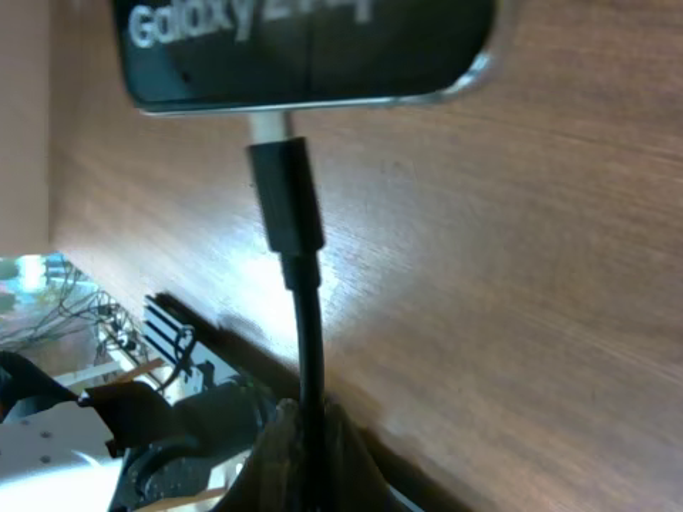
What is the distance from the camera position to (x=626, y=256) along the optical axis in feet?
0.811

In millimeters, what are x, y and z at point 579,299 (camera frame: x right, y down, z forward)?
(132, 24, 263)

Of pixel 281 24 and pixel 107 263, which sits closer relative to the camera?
pixel 281 24

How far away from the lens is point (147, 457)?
301mm

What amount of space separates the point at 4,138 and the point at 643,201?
0.800 meters

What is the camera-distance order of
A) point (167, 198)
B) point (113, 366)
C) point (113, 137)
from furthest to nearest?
point (113, 366)
point (113, 137)
point (167, 198)

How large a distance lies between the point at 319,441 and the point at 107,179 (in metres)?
0.614

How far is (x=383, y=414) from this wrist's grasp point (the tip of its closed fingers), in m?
0.279

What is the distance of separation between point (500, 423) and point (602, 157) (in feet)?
0.560

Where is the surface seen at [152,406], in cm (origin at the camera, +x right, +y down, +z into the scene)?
(-14.2, 11.3, 34.0)

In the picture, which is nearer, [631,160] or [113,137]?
[631,160]

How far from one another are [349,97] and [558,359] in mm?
259

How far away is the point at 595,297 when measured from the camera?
0.847ft

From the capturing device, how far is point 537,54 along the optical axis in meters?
0.262

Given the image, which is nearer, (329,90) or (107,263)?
(329,90)

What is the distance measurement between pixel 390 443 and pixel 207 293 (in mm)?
244

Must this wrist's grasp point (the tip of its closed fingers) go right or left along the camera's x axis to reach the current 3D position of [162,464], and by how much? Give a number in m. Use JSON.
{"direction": "left", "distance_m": 0.116}

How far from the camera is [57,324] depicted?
2.403 metres

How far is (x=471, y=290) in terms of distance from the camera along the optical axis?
11.88 inches

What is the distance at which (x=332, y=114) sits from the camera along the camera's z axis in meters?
0.356

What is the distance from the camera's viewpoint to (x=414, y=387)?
0.338 meters

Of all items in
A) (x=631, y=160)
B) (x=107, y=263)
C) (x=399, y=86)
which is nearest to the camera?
(x=399, y=86)

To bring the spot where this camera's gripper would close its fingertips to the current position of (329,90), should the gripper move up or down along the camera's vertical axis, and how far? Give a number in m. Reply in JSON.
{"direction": "up", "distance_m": 0.057}

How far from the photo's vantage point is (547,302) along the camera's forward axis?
0.899 feet

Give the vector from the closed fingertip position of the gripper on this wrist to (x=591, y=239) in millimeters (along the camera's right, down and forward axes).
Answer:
(140, -43, 162)

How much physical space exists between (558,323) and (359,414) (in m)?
0.174

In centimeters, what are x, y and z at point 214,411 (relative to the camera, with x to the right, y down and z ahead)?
(-10.5, 12.8, 37.5)
